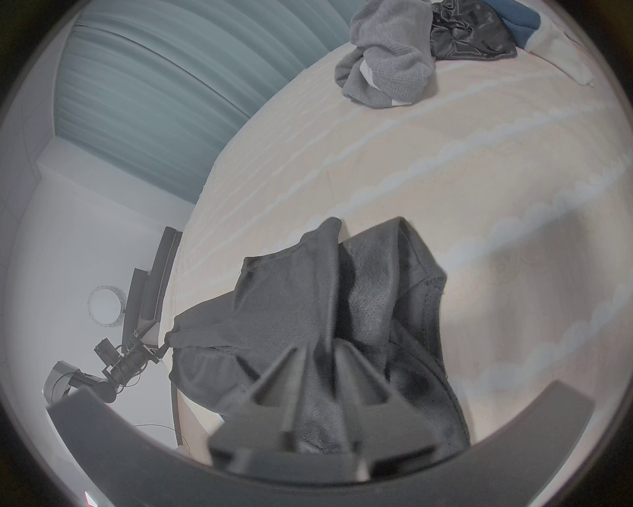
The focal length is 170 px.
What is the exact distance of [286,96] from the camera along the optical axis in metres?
0.522

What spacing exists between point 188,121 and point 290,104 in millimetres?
1443

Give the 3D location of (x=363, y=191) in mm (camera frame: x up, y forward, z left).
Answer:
(56, 147, -43)

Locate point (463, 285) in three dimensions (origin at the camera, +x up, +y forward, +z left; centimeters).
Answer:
(-1.9, 8.1, -8.7)

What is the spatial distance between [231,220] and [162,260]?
212.0cm

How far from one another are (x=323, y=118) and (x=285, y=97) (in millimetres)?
494

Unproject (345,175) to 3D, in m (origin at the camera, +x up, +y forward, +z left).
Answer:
(0.081, 0.167, -0.031)

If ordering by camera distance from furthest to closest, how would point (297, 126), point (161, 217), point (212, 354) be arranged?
point (161, 217) → point (297, 126) → point (212, 354)

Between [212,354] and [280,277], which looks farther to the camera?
[212,354]

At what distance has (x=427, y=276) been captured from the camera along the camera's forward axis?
0.300ft

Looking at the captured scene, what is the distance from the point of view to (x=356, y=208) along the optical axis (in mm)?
145

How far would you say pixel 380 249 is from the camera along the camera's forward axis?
0.362ft

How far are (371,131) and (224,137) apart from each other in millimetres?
1711

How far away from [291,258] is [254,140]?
528 millimetres

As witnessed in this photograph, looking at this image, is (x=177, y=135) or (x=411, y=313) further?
(x=177, y=135)

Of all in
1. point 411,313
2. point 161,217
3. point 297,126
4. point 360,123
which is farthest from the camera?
point 161,217

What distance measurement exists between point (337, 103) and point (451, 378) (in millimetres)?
371

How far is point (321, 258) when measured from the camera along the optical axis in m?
0.143

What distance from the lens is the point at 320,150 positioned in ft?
0.689

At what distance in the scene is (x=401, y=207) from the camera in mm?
120

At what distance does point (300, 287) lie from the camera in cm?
15.1

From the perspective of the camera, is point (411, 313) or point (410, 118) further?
point (410, 118)

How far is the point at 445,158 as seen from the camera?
0.106m
